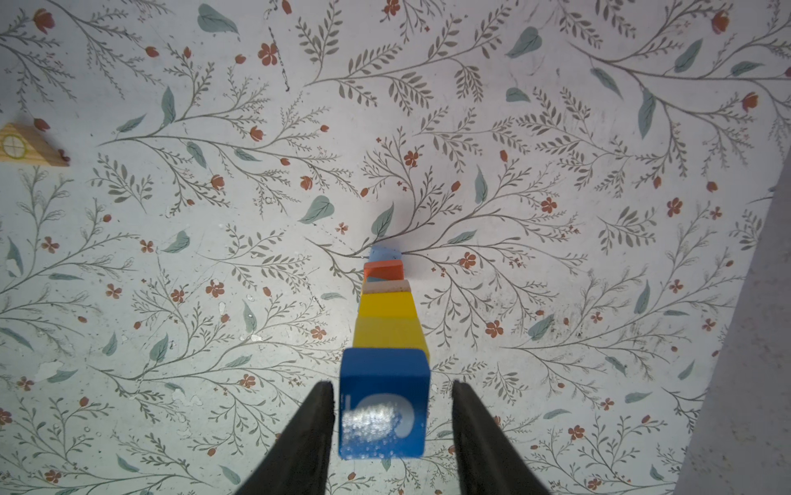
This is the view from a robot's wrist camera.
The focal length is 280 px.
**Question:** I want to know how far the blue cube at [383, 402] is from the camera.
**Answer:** Maybe 3.5in.

